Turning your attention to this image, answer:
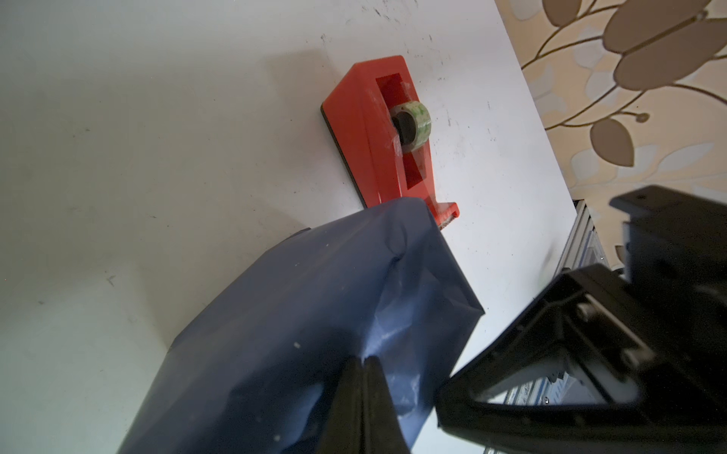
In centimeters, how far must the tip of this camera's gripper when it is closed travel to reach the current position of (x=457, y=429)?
5.3

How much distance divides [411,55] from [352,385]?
14.24 inches

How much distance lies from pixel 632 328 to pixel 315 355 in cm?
11.5

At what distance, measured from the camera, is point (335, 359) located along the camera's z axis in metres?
0.083

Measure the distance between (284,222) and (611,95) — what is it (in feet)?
2.147

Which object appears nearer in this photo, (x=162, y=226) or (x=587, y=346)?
(x=587, y=346)

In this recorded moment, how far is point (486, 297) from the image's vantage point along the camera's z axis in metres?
0.351

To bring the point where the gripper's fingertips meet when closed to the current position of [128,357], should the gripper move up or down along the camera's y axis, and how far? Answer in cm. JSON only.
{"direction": "down", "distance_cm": 2.5}

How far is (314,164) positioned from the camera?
235 millimetres

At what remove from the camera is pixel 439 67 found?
0.357 meters

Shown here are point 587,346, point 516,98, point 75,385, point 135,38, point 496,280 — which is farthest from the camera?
point 516,98

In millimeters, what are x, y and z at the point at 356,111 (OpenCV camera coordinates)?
(-5, -89, 211)

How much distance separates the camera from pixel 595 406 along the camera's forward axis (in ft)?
0.305

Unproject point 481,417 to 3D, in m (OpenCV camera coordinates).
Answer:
(0.050, 0.075, 0.106)

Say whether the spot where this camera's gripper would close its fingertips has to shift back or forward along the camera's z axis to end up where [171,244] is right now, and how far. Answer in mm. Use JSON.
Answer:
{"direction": "forward", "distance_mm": 76}

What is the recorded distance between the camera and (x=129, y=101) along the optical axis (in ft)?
0.550

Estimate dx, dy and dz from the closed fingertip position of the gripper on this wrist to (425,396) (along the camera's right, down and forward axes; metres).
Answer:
(0.027, 0.016, 0.011)

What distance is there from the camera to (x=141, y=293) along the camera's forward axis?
0.525 ft

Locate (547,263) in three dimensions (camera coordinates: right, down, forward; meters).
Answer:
(0.341, 0.065, 0.465)

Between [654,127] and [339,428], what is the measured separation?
0.725 metres

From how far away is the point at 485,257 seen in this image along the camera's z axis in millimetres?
362

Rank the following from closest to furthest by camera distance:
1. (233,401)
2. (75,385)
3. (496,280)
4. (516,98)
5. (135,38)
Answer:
1. (233,401)
2. (75,385)
3. (135,38)
4. (496,280)
5. (516,98)

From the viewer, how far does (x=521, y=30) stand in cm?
51.9

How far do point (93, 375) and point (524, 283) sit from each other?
0.495 m

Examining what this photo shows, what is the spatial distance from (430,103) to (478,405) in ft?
1.056

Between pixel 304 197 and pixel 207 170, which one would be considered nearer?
pixel 207 170
